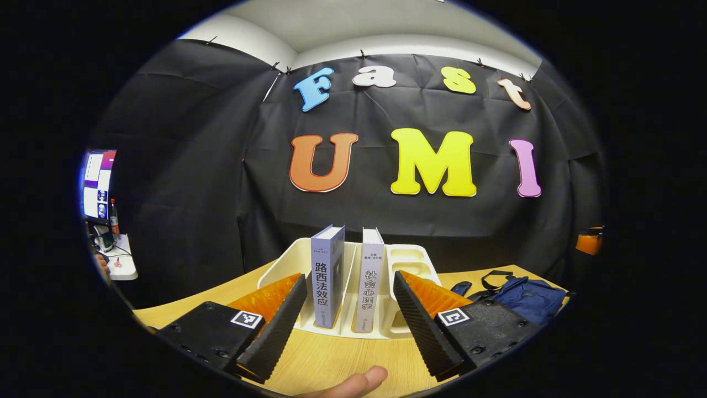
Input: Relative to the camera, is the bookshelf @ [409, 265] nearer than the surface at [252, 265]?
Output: yes
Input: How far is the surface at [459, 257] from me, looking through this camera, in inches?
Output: 22.1 in
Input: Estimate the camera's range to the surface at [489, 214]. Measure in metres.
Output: 0.533 m
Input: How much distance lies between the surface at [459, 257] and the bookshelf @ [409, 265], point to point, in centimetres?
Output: 36.5 cm
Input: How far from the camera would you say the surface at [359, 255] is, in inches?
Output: 16.9 in
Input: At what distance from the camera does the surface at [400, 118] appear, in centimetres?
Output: 66.5 cm
